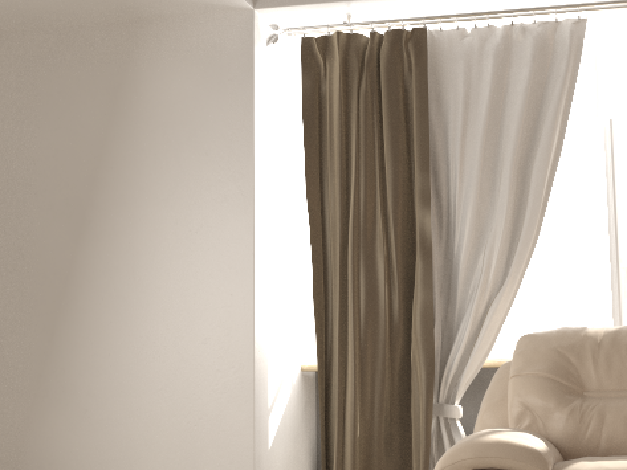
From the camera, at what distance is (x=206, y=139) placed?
5014 millimetres

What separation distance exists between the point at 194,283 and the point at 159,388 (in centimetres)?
45

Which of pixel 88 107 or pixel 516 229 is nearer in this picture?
pixel 516 229

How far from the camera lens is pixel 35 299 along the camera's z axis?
16.9 feet

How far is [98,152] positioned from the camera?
5148 millimetres

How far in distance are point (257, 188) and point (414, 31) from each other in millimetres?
938

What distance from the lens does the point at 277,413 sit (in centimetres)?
510

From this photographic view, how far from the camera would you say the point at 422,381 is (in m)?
4.74

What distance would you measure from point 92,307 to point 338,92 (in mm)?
1389

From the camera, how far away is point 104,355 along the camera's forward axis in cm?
503

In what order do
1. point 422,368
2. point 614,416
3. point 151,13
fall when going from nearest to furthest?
point 614,416, point 422,368, point 151,13

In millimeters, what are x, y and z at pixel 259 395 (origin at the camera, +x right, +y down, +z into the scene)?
(-221, 658, 4881)

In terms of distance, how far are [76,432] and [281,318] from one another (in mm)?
984

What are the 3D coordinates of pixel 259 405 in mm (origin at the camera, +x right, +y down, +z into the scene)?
(-220, 701, 4875)

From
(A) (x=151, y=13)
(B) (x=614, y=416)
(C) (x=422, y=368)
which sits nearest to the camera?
(B) (x=614, y=416)

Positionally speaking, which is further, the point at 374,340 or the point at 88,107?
the point at 88,107

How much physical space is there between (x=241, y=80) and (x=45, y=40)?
0.95m

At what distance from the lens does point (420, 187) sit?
4.84 meters

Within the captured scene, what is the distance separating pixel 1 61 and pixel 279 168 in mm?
1323

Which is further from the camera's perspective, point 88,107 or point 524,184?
point 88,107

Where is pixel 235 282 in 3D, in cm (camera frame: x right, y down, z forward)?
(-32, 20, 490)

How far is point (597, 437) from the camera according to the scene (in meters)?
3.76

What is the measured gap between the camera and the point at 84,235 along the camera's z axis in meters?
5.12
